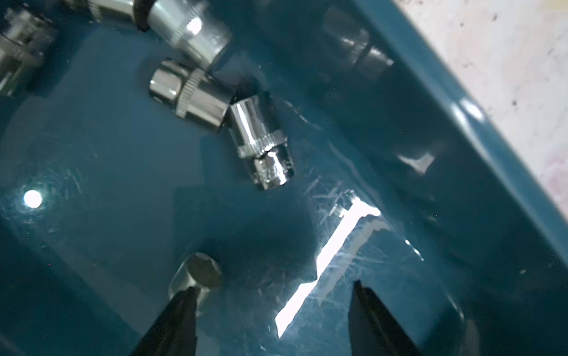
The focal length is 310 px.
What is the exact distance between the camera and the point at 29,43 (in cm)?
8.8

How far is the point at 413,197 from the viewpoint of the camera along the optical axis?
0.110 m

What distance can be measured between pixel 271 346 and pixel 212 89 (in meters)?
0.097

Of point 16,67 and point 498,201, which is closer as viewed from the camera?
point 498,201

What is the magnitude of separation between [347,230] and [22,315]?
122 mm

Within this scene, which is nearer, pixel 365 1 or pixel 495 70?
pixel 365 1

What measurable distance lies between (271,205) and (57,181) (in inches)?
3.01

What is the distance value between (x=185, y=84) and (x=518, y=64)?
0.133m

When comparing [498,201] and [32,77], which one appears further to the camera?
[32,77]

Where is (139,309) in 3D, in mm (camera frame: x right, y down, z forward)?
(-54, 45, 122)

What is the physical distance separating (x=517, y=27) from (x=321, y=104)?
0.293 ft

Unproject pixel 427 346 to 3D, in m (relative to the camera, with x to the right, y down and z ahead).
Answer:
(0.060, 0.064, 0.143)

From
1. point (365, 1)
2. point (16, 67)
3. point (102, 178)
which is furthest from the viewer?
point (102, 178)

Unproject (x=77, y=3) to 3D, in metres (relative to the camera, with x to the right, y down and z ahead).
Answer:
(-0.064, -0.050, 0.088)

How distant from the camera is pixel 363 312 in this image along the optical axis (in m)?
0.091

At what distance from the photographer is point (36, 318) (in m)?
0.117

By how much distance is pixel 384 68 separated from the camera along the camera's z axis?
5.9cm

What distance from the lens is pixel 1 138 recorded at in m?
0.103

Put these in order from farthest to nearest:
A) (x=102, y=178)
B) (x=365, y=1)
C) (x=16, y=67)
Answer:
(x=102, y=178)
(x=16, y=67)
(x=365, y=1)

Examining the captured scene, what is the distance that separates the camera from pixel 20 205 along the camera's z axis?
0.356 feet

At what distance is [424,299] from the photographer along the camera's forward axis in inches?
5.43

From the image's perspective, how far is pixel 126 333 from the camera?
0.405 ft

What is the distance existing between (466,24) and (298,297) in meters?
0.122
